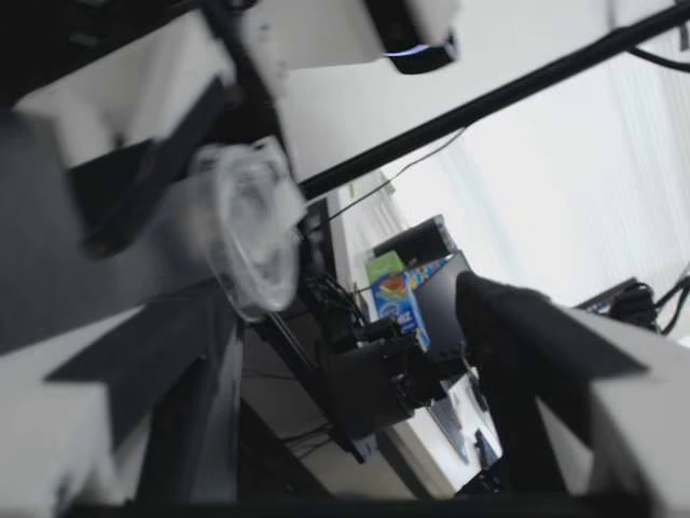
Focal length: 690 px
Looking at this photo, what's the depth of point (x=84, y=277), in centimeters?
About 44.3 centimeters.

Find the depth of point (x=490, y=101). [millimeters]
It's roughly 805 millimeters from the lens.

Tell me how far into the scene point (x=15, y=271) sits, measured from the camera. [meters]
About 0.384 meters.

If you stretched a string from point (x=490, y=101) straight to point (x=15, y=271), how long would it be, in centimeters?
Best guess: 57.3 centimeters.

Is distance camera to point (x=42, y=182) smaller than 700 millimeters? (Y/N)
Y

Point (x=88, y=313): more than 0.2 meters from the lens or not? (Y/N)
Y

